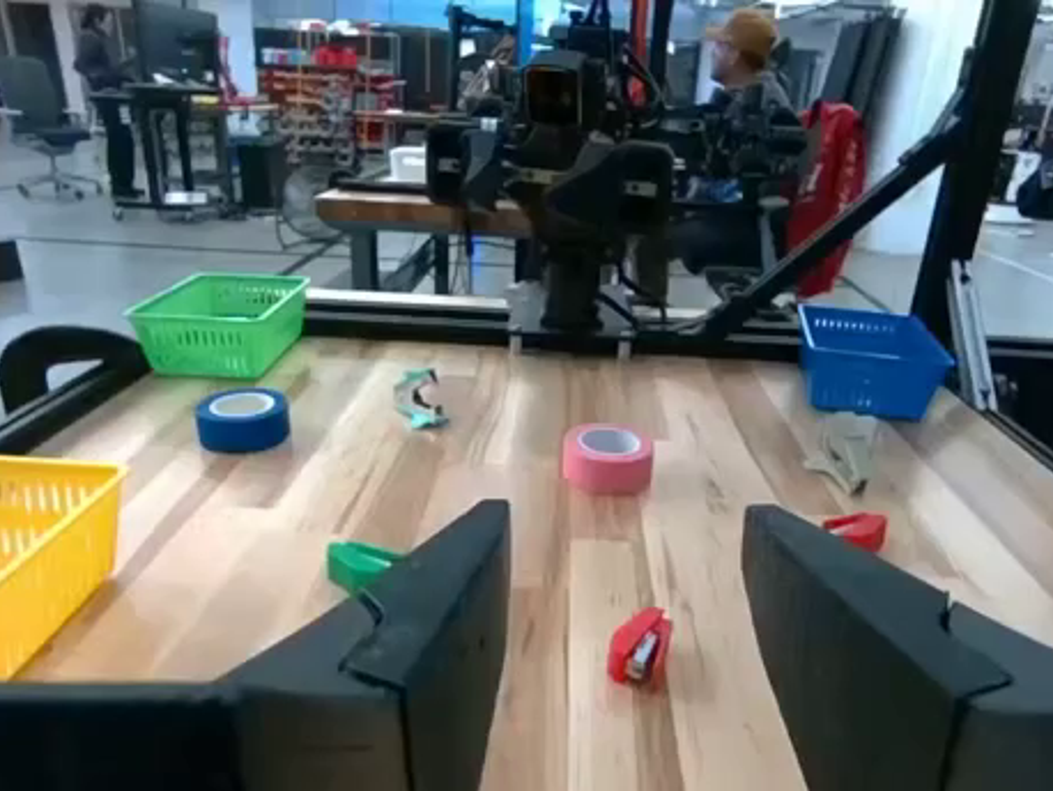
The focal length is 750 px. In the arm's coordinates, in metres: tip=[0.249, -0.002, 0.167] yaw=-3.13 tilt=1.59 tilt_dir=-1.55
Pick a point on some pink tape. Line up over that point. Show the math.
Pink tape: at (608, 451)
Going straight down, the gripper lands: below the picture
Gap right in the picture ≈ 0.025 m
Gap up in the picture ≈ 0.378 m
Picture right, in the arm's axes = (cos(yaw), sin(yaw)) = (cos(-3.13), sin(-3.13)) = (-1.000, -0.012)
Picture up, in the arm's axes = (-sin(yaw), cos(yaw)) = (0.012, -1.000)
Move = gap right × picture right + gap up × picture up = 0.025 × (-1.000, -0.012) + 0.378 × (0.012, -1.000) = (-0.020, -0.378) m
Goal = tip + move = (0.249, -0.002) + (-0.020, -0.378) = (0.229, -0.380) m
Distance to move = √((-0.020)² + (-0.378)²) = 0.379 m
Lined up to begin with (within 0.02 m)? 0.379 ≥ 0.02, so no
